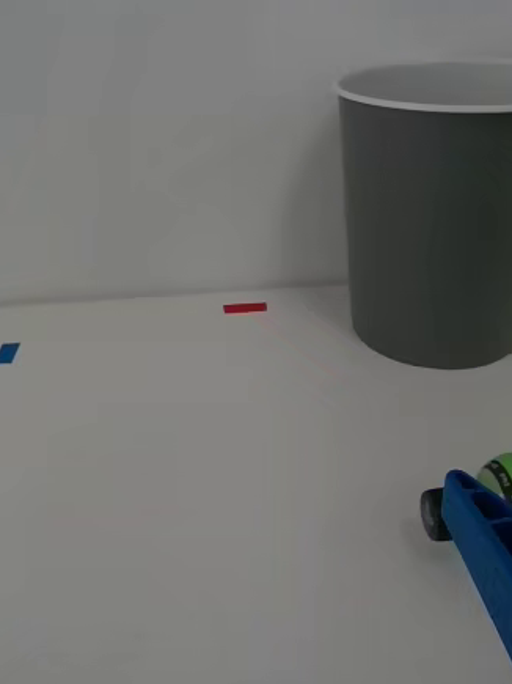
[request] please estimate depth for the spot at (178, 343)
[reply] 60.0 cm
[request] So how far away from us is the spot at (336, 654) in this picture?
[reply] 33.7 cm
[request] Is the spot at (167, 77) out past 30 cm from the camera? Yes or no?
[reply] yes
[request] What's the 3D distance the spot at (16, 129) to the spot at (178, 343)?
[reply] 25.8 cm
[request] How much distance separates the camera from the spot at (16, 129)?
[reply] 57.3 cm
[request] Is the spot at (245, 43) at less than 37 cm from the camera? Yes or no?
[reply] no
